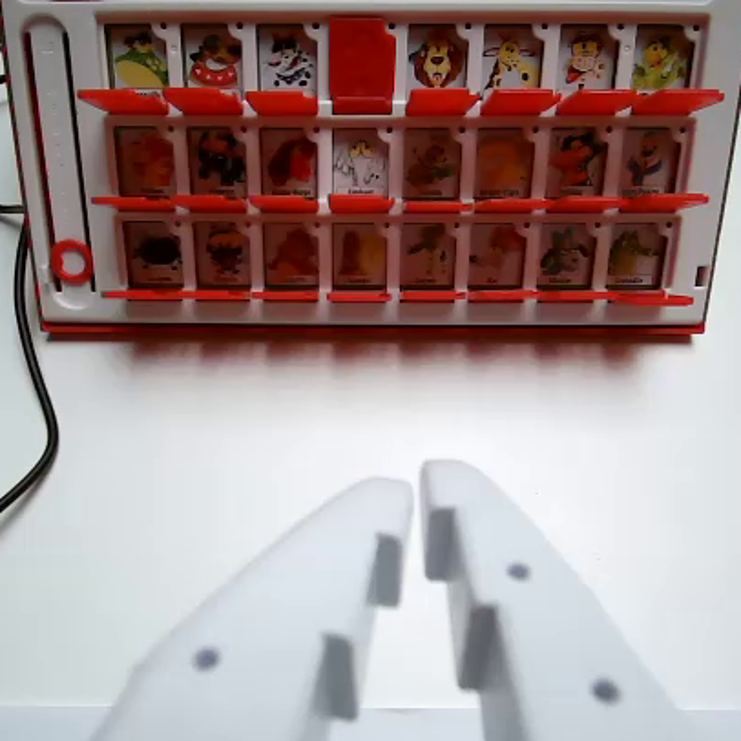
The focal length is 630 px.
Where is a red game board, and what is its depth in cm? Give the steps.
Location: (373, 176)
Edges: (20, 166), (729, 166)
Apparent span = 729 − 20 = 709 px
True span ≈ 30.5 cm
Depth = focal length × true span ÷ apparent span = 630 × 30.5 ÷ 709 = 27.1 cm
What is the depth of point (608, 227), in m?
0.283
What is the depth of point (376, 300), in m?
0.282
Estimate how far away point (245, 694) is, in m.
0.060
